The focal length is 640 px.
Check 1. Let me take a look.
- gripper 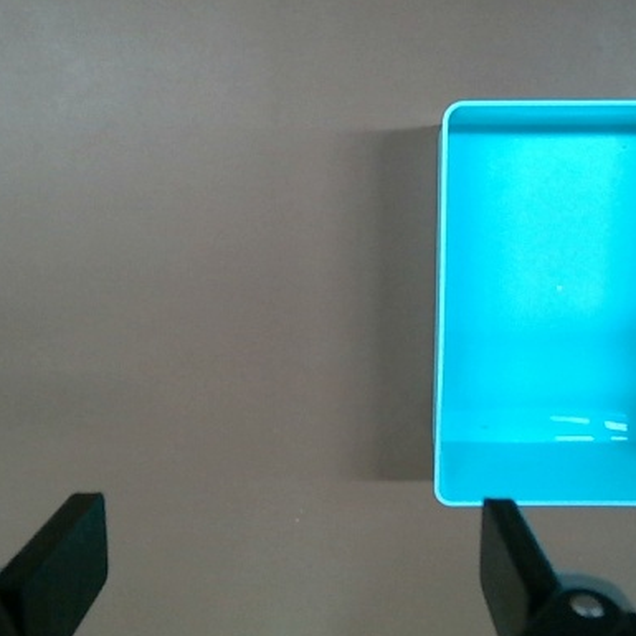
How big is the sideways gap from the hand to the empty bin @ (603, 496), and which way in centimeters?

right 23 cm

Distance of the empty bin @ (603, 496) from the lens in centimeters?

52 cm

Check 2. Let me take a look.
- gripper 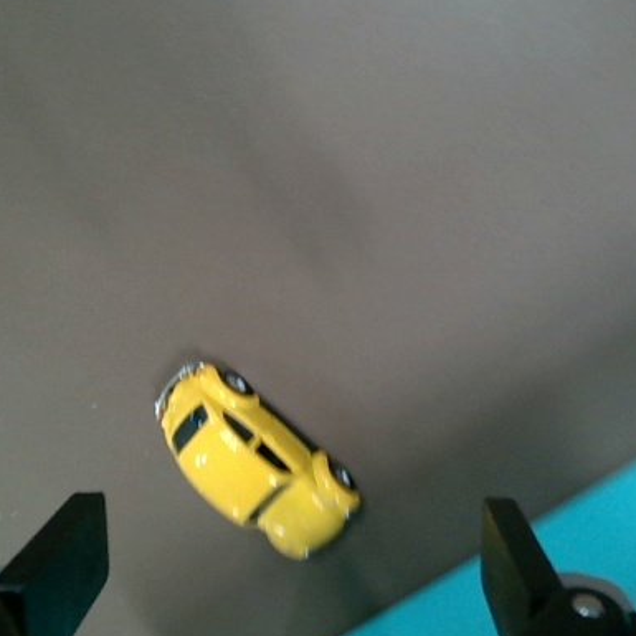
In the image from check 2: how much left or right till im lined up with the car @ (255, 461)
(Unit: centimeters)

left 3 cm

